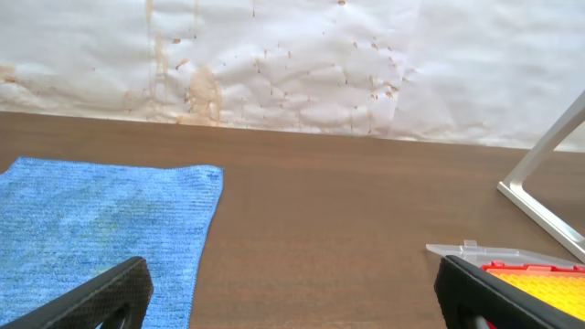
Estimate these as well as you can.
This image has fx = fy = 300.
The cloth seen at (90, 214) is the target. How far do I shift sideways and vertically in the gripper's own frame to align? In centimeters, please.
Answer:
Left: 24.1 centimeters, then down: 12.9 centimeters
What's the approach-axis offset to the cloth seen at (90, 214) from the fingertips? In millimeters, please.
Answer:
194 millimeters
